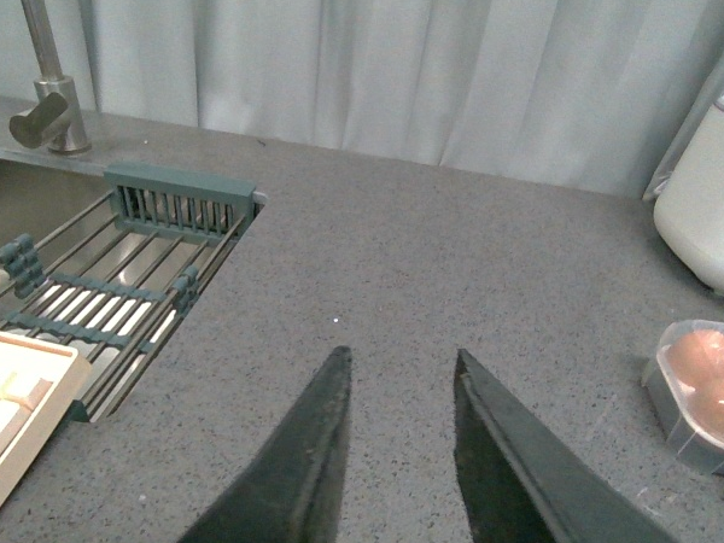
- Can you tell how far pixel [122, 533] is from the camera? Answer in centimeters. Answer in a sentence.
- In this image, the depth of pixel [122, 533] is roughly 24.6 cm.
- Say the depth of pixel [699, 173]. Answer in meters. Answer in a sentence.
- The z-distance from the camera to pixel [699, 173] is 0.497 m.
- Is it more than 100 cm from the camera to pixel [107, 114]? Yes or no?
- No
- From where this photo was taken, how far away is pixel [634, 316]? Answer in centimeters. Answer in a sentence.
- In camera coordinates, pixel [634, 316] has a depth of 45.0 cm.
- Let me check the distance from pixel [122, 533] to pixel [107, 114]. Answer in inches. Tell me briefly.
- Straight-line distance, pixel [122, 533] to pixel [107, 114]: 26.6 in.
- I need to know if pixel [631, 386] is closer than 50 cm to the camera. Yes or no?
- Yes
